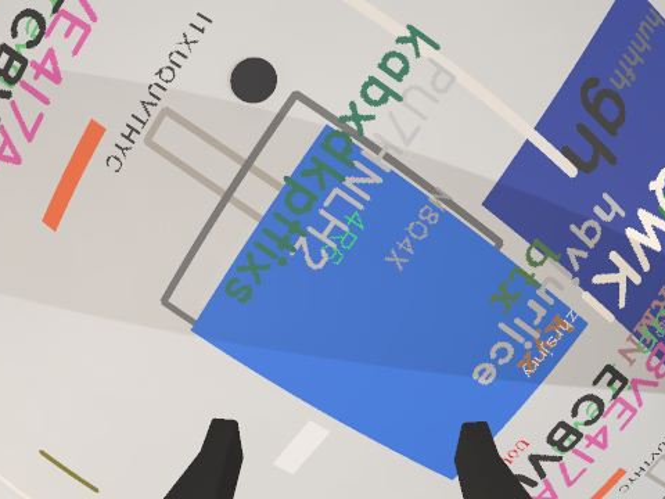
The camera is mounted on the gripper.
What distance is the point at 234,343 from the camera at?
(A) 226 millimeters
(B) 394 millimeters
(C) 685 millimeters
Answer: (A)
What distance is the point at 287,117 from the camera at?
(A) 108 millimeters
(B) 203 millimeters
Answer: (B)
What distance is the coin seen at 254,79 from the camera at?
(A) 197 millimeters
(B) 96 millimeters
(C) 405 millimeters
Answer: (A)
